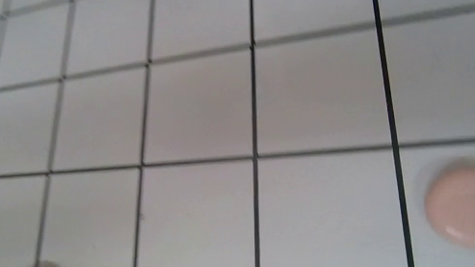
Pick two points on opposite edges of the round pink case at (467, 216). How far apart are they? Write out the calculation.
True size ≈ 4.8 cm
Endpoints: (467, 167), (467, 247)
Size in pixels = 247 - 167 = 80 px
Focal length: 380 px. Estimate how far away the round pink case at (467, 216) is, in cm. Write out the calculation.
Distance from the camera = focal length × true size / size in pixels = 380 × 4.8 / 80 = 22.8 cm
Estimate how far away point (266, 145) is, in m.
0.298
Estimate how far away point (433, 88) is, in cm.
26.8
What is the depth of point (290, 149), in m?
0.290
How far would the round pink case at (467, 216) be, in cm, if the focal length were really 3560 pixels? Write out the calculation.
Distance from the camera = focal length × true size / size in pixels = 3560 × 4.8 / 80 = 213.6 cm
